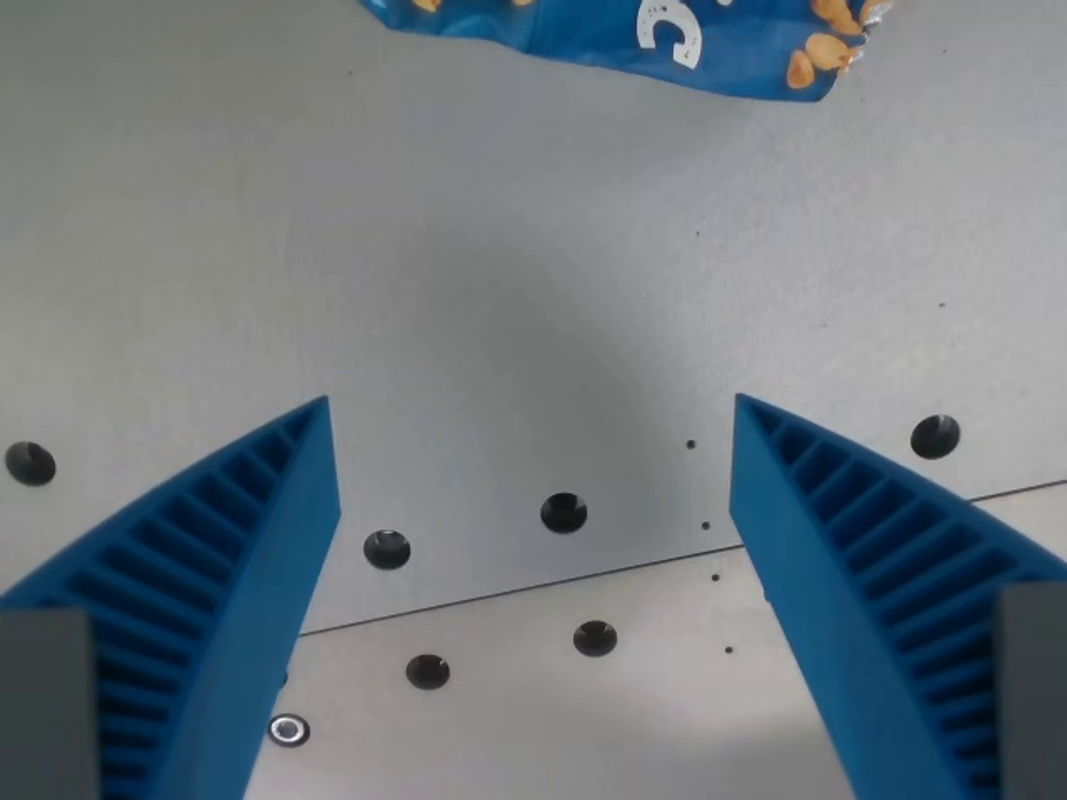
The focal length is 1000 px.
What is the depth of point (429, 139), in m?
0.325
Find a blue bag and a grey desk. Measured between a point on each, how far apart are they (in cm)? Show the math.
Blue bag: pixel (624, 37), depth: about 29.7 cm
Grey desk: pixel (500, 267), depth: about 34.4 cm
Gap across the image: about 7.2 cm
Depth gap = 34.4 - 29.7 = 4.7 cm
Distance = sqrt(gap across the image^2 + depth gap^2) = sqrt(7.2^2 + 4.7^2) = 8.6 cm
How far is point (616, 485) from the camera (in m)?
0.381
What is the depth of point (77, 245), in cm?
33.8
